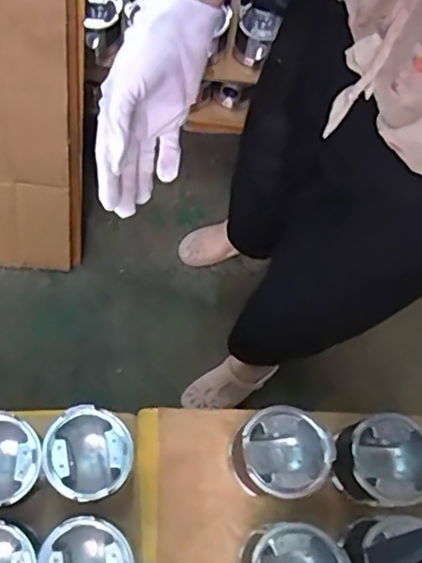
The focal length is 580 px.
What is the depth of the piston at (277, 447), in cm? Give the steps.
Edge pixels: (231, 452), (335, 452)
Physical size: about 12.0 cm
Apparent size = 335 - 231 = 104 px
Distance = focal length * physical size / apparent size = 580 * 12.0 / 104 = 66.9 cm
